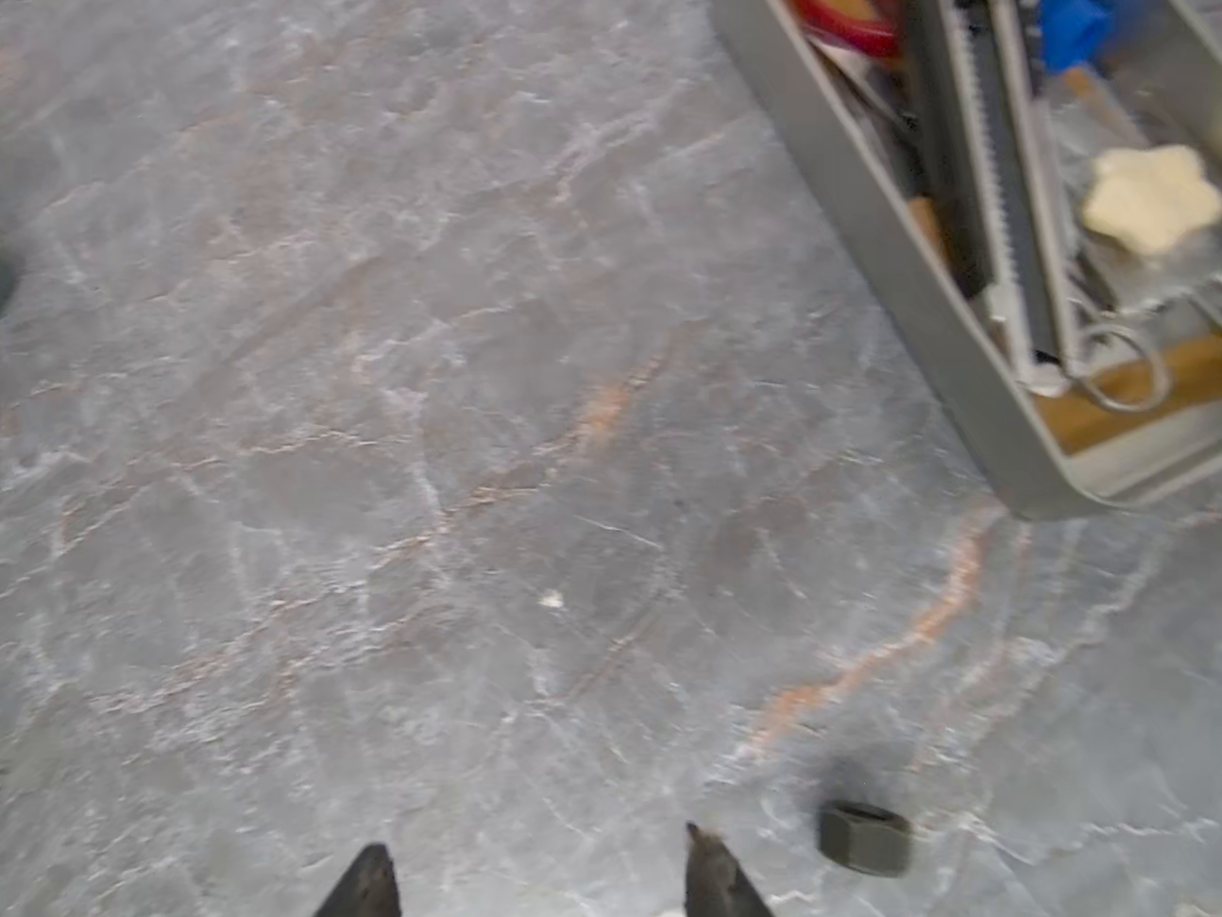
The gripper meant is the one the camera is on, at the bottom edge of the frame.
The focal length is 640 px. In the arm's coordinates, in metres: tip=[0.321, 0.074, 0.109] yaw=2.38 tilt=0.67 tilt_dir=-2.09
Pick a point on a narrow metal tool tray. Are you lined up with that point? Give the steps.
Narrow metal tool tray: pixel (1172, 76)
Spot straight below the gripper: (593, 759)
Error right in the image ≈ 0.165 m
Error up in the image ≈ 0.176 m
Image right, in the arm's axes = (cos(yaw), sin(yaw)) = (cos(2.38), sin(2.38)) = (-0.724, 0.690)
Image up, in the arm's axes = (-sin(yaw), cos(yaw)) = (-0.690, -0.724)
Move = error right × image right + error up × image up = 0.165 × (-0.724, 0.690) + 0.176 × (-0.690, -0.724) = (-0.241, -0.014) m
Target = tip + move = (0.321, 0.074) + (-0.241, -0.014) = (0.080, 0.060) m
Distance to move = √((-0.241)² + (-0.014)²) = 0.241 m
Lined up (within 0.02 m)? 0.241 ≥ 0.02, so no
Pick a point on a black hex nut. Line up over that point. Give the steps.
Black hex nut: pixel (864, 836)
Spot straight below the gripper: (593, 759)
Error right in the image ≈ 0.069 m
Error up in the image ≈ -0.013 m
Image right, in the arm's axes = (cos(yaw), sin(yaw)) = (cos(2.38), sin(2.38)) = (-0.724, 0.690)
Image up, in the arm's axes = (-sin(yaw), cos(yaw)) = (-0.690, -0.724)
Move = error right × image right + error up × image up = 0.069 × (-0.724, 0.690) + (-0.013) × (-0.690, -0.724) = (-0.041, 0.057) m
Target = tip + move = (0.321, 0.074) + (-0.041, 0.057) = (0.280, 0.131) m
Distance to move = √((-0.041)² + 0.057²) = 0.070 m
Lined up before the move (within 0.02 m)? 0.070 ≥ 0.02, so no
